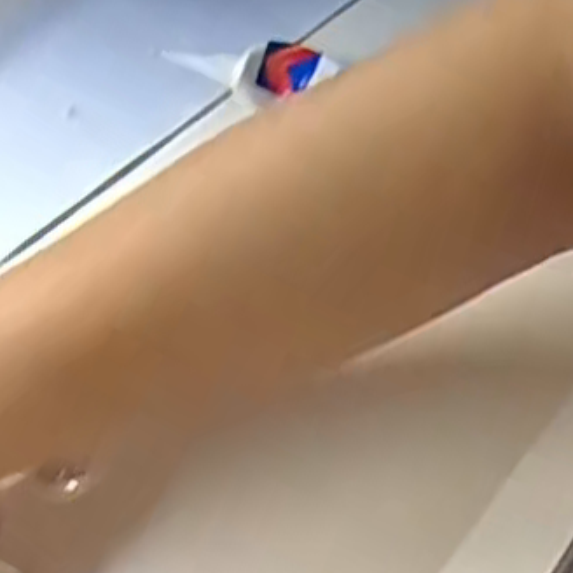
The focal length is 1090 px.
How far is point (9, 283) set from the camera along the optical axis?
1.005 feet

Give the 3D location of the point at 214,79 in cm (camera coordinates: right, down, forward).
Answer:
(-2.9, -8.4, 43.8)

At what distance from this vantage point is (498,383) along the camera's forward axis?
0.345 m

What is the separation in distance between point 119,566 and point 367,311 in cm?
10.1

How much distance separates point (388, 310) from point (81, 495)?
0.361ft

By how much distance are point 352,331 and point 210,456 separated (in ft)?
0.186

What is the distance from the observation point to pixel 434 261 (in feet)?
0.963

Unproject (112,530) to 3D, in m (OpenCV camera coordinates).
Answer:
(-0.049, 0.069, 0.331)

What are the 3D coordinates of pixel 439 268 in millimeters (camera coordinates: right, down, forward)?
(42, -5, 295)

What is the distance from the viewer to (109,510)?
0.334 m

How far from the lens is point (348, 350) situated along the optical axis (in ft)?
1.022

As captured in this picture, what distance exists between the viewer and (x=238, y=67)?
1.422 feet

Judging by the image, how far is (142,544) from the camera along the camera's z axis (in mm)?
326

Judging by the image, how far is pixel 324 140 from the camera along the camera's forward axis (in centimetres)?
27.8

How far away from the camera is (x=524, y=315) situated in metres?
0.355
